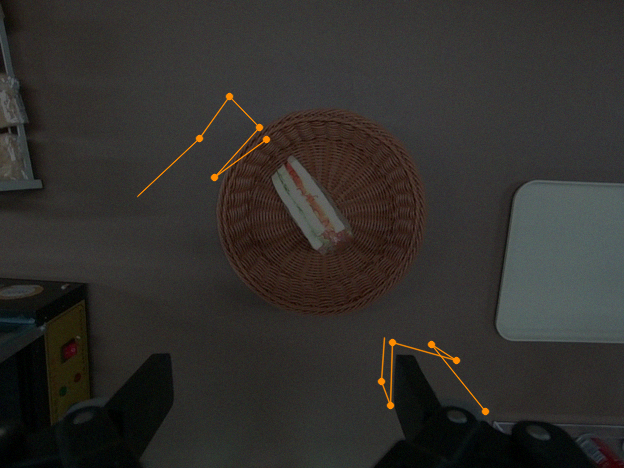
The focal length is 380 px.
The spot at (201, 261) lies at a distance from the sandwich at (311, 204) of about 21.9 centimetres.
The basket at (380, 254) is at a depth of 58.1 centimetres.
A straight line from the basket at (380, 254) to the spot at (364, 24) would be 33.3 centimetres long.
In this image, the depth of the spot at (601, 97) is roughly 56.1 centimetres.
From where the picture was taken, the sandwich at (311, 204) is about 48.3 centimetres away.
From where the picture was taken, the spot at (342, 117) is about 50.5 centimetres away.
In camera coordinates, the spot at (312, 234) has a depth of 46.6 centimetres.
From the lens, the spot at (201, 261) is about 59.4 centimetres away.
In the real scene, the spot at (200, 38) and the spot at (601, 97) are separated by 59.6 centimetres, point to point.
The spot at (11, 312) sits 47.3 centimetres from the camera.
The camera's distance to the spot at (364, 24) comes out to 53.4 centimetres.
